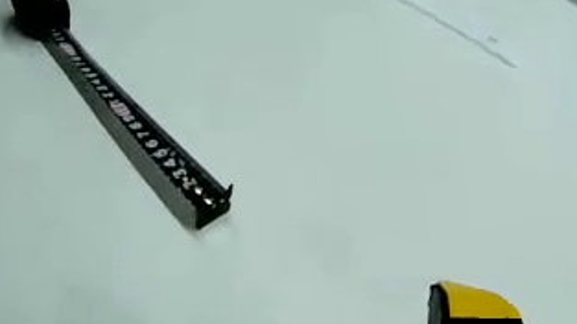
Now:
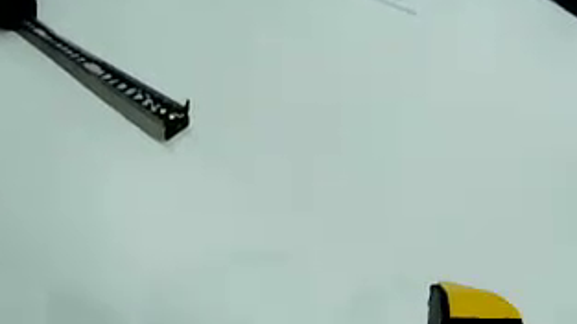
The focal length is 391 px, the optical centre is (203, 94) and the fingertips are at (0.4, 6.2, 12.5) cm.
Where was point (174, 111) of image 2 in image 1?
[212, 194]
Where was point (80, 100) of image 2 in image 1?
[99, 139]
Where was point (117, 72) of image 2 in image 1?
[148, 122]
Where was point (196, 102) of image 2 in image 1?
[240, 181]
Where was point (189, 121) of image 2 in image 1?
[230, 207]
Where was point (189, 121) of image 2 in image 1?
[230, 207]
